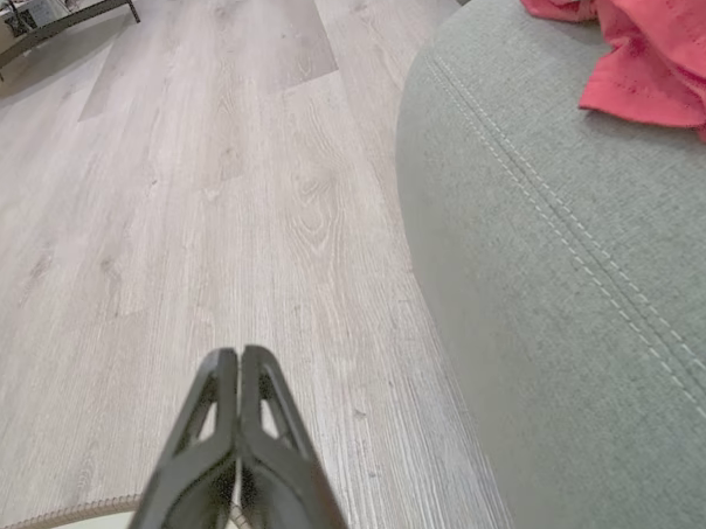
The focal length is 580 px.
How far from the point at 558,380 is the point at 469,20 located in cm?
30.4

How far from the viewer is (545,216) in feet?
0.993

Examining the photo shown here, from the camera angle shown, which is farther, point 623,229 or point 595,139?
point 595,139

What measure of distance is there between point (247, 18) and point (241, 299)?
1.271 meters

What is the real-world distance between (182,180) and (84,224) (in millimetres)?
225

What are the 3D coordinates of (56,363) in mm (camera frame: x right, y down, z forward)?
(-449, 154, 828)

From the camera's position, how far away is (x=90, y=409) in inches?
29.23

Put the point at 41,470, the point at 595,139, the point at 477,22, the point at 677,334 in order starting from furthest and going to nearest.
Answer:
the point at 41,470 → the point at 477,22 → the point at 595,139 → the point at 677,334

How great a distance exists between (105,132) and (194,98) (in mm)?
257

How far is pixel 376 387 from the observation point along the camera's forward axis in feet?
2.191

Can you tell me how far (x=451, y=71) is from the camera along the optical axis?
0.431 meters

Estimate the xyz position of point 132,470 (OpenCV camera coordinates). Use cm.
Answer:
(-25.7, 24.5, 65.4)

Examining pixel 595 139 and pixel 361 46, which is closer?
pixel 595 139

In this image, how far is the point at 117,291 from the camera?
36.41 inches

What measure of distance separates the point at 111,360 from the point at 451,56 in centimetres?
62.0

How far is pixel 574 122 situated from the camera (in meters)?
0.326

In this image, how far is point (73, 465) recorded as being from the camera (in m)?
0.677

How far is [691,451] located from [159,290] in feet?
2.617

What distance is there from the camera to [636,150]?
0.294 meters

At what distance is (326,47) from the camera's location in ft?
4.691

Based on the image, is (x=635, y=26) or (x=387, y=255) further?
(x=387, y=255)

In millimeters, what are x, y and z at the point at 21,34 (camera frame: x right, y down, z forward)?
(-1377, -974, 2249)

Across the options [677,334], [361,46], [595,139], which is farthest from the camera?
[361,46]
